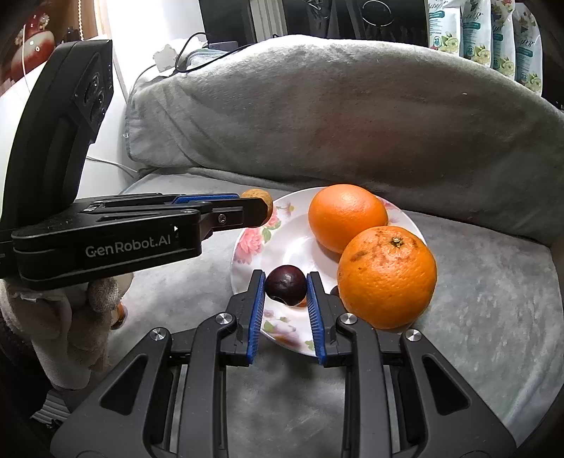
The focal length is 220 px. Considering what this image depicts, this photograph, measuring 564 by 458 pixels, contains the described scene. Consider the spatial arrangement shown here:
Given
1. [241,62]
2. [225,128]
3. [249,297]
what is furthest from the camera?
[225,128]

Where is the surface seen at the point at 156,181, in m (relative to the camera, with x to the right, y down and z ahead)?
(-0.268, -0.086, 0.393)

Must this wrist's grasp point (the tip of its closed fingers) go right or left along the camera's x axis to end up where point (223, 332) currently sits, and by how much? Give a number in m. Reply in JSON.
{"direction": "left", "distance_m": 0.024}

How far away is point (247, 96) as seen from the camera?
221 millimetres

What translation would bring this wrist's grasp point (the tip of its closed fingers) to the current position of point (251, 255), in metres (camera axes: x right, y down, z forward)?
(-0.032, -0.005, 0.071)

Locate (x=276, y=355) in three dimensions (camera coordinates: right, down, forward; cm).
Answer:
(-0.6, 10.6, 15.0)

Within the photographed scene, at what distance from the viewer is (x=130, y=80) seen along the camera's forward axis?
1.045 ft

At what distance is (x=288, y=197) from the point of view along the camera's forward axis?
9.46 inches

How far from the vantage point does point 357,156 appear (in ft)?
0.730

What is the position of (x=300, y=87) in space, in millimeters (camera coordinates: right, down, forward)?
(17, -138, 191)

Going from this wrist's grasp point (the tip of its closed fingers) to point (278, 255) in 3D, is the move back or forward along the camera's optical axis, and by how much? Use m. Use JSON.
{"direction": "forward", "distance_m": 0.083}

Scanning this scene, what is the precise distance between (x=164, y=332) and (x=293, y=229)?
0.177 m

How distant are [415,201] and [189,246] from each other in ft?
0.834

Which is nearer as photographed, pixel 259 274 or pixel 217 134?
pixel 259 274

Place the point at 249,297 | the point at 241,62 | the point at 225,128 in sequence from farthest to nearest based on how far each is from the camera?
the point at 225,128, the point at 241,62, the point at 249,297

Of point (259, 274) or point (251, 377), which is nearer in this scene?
point (259, 274)

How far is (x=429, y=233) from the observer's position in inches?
8.22

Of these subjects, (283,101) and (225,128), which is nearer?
(283,101)

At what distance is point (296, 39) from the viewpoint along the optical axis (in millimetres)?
177

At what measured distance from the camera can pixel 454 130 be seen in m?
0.152

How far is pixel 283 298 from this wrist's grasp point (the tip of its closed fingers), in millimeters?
20

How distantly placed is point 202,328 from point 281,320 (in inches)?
3.71

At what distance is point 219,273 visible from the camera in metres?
0.217

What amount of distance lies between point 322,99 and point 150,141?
1.175ft

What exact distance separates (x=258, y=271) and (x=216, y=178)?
0.935 ft

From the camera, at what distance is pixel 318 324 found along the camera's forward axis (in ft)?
0.256

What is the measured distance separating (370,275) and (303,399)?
10.6 centimetres
